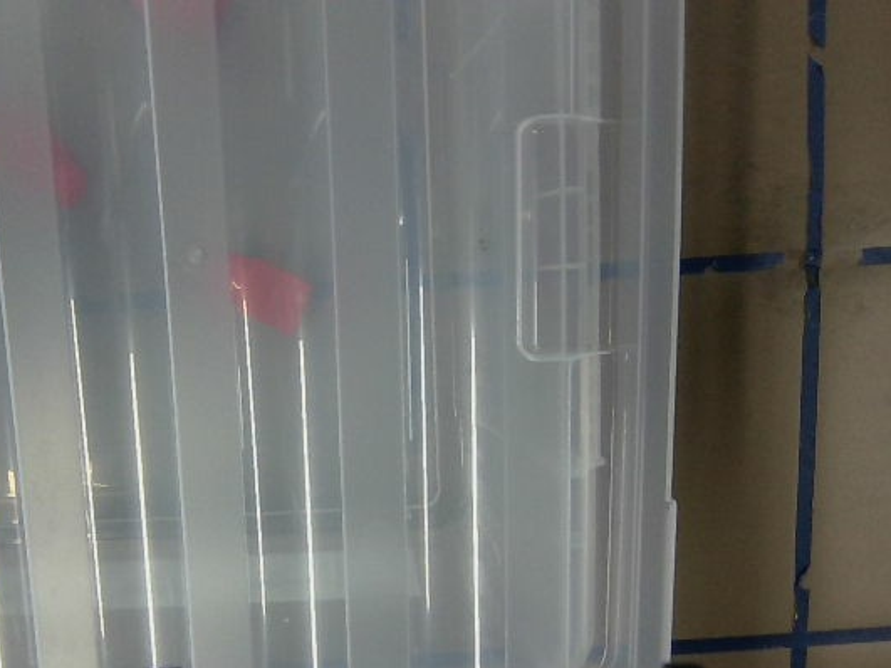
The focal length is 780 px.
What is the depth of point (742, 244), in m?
0.46
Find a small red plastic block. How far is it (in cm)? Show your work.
Position in the image: (276, 294)
Edge pixels: (230, 276), (304, 311)
Span in the image = sqrt((304 - 230)**2 + (311 - 276)**2) = 82 px
True span ~ 4.0 cm
Distance = focal length * true span / span in the image = 780 * 4.0 / 82 = 38.0 cm
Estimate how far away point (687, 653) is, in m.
0.50
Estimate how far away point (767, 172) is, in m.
0.45
